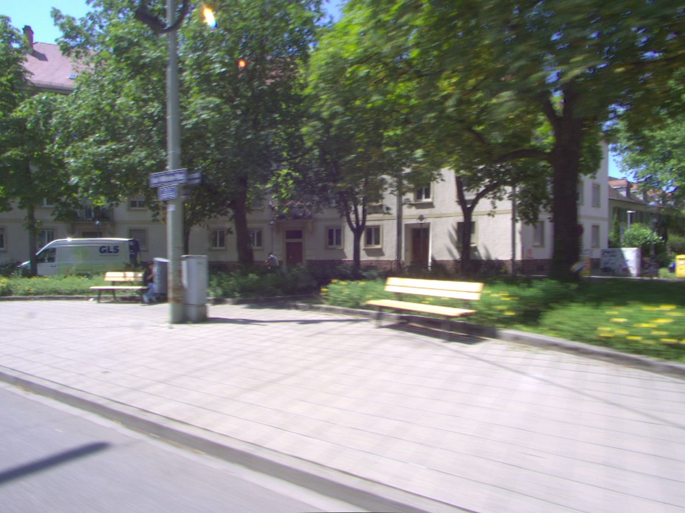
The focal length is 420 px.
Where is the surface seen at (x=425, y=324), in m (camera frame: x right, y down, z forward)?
(1.48, 1.17, 7.44)

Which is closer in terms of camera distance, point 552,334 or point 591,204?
point 552,334

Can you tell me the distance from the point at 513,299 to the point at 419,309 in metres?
1.76

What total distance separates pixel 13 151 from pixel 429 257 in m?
23.1

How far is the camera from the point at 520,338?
599cm

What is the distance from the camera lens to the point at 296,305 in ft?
33.0

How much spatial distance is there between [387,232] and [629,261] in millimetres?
15242

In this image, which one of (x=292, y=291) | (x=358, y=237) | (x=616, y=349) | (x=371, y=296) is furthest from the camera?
(x=358, y=237)

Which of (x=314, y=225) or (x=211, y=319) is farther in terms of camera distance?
(x=314, y=225)

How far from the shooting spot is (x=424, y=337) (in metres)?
6.77

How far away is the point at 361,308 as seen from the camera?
8956mm

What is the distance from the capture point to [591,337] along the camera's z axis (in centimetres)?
538

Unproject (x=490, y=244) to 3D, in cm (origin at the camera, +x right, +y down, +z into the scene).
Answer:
(954, -73, 2694)

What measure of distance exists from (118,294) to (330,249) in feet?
65.2

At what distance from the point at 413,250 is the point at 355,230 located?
5.36 meters

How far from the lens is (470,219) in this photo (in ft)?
77.9

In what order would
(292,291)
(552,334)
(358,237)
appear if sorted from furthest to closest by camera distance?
(358,237), (292,291), (552,334)

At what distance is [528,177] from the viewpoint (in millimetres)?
21148

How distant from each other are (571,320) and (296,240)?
27.4 meters

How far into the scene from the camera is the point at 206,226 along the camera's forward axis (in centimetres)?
3322

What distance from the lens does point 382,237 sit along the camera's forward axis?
99.9ft

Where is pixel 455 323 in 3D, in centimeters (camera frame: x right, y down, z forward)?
(192, 110, 710)

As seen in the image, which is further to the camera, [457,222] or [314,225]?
[314,225]
